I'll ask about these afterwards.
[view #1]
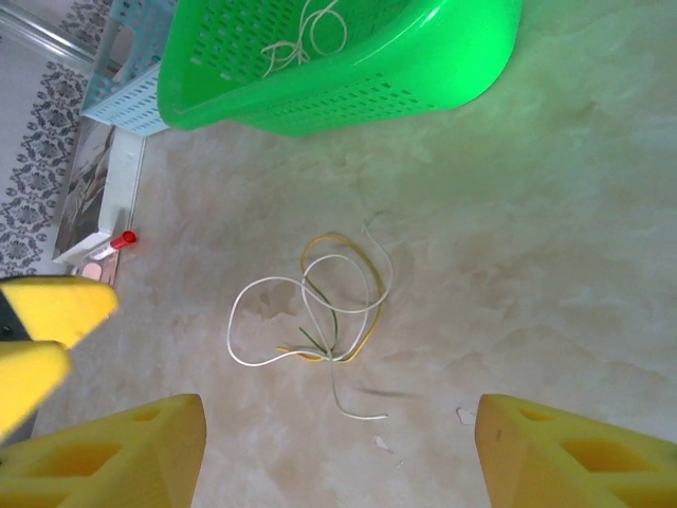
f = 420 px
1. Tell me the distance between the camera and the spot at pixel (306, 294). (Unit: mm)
Measured from the camera, the spot at pixel (306, 294) is 288 mm away.
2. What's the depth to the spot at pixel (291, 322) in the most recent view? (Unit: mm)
Measured from the camera, the spot at pixel (291, 322) in the most recent view is 291 mm away.
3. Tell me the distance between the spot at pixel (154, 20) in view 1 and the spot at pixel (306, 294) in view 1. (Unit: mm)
The Euclidean distance from the spot at pixel (154, 20) in view 1 to the spot at pixel (306, 294) in view 1 measures 522 mm.
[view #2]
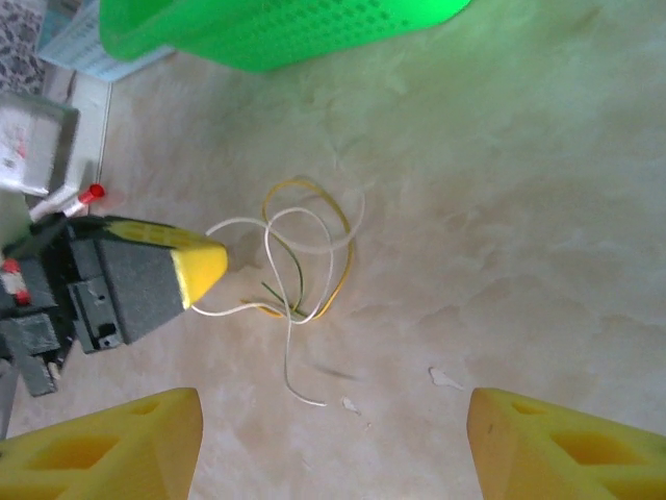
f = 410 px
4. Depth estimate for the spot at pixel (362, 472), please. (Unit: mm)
Measured from the camera, the spot at pixel (362, 472) is 189 mm away.
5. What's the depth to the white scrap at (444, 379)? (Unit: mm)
The depth of the white scrap at (444, 379) is 171 mm.
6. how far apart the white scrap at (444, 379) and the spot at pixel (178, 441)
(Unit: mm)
The Euclidean distance from the white scrap at (444, 379) to the spot at pixel (178, 441) measures 120 mm.
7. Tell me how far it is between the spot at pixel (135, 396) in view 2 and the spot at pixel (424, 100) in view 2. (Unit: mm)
In the real scene, the spot at pixel (135, 396) in view 2 and the spot at pixel (424, 100) in view 2 are separated by 324 mm, point to point.
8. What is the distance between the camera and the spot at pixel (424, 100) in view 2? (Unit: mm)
The picture puts the spot at pixel (424, 100) in view 2 at a depth of 203 mm.
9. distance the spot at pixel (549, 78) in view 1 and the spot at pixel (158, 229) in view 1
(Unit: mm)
The distance separating the spot at pixel (549, 78) in view 1 and the spot at pixel (158, 229) in view 1 is roughly 420 mm.
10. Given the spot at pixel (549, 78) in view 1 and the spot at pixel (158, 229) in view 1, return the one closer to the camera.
Depth-wise, of the spot at pixel (549, 78) in view 1 and the spot at pixel (158, 229) in view 1, the nearer is the spot at pixel (549, 78) in view 1.
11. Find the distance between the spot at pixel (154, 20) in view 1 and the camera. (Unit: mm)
From the lens, the spot at pixel (154, 20) in view 1 is about 581 mm away.
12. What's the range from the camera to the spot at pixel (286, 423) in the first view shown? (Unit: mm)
The z-distance from the camera to the spot at pixel (286, 423) in the first view shown is 271 mm.
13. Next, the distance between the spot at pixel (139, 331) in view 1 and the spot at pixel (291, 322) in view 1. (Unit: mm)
The spot at pixel (291, 322) in view 1 lies at a distance from the spot at pixel (139, 331) in view 1 of about 243 mm.
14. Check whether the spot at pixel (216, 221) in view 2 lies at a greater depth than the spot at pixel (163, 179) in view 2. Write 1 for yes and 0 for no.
0
